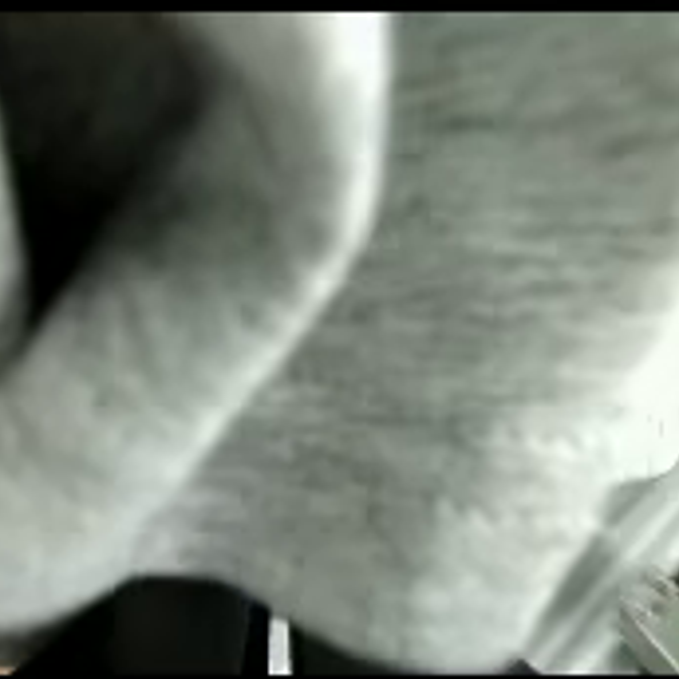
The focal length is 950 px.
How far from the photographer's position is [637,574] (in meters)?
0.445

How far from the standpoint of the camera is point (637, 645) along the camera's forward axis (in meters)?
0.423

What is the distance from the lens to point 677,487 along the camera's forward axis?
0.480 m

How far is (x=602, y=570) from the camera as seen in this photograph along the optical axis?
1.458 ft

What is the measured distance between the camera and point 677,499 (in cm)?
47.6

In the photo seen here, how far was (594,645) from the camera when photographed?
42.1cm

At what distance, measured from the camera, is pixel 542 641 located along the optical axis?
41.4 centimetres

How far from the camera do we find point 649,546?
45.6 cm
